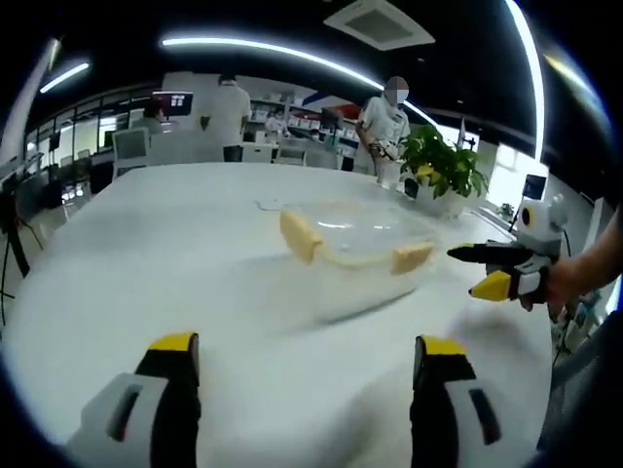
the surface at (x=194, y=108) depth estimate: 2.175 m.
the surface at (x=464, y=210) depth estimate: 1.064 m.
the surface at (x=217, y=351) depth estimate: 0.127 m.
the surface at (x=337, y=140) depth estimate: 3.852 m.
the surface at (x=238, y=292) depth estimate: 0.188 m.
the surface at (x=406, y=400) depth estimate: 0.107 m.
